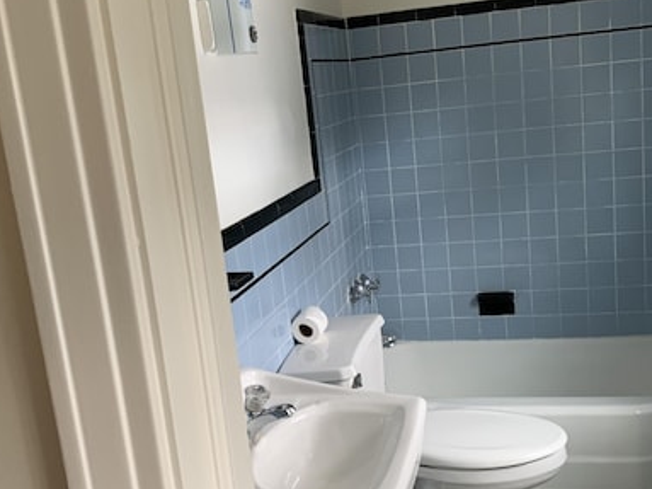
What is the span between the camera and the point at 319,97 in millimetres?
2972

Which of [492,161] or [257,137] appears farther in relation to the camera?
[492,161]

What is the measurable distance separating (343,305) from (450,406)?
0.61m

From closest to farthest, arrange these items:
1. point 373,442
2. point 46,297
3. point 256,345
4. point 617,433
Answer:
point 46,297 → point 373,442 → point 256,345 → point 617,433

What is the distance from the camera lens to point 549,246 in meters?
3.41

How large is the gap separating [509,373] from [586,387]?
322mm

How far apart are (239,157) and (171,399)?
1.62 metres

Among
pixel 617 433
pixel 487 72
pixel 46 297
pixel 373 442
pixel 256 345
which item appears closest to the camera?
pixel 46 297

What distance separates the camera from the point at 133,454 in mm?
614

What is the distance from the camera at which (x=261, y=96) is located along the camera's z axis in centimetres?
237

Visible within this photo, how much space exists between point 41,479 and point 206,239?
0.23 m

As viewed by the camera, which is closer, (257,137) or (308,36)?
(257,137)

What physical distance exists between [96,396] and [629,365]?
10.3 feet

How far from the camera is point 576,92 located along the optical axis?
3.24 metres

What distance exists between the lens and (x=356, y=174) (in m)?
3.43

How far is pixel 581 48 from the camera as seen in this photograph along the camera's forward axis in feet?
10.5

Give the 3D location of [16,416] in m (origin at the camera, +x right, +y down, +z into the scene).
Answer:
(-0.24, 0.13, 0.64)

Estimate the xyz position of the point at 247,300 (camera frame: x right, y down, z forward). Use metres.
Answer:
(-0.20, 0.15, 2.14)

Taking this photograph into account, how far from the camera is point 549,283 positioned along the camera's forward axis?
345 centimetres

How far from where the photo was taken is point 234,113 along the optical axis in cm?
217

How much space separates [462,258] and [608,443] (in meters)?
1.06

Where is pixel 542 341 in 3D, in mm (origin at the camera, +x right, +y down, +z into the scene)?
(926, 416, 3490)

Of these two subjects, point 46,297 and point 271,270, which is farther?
point 271,270
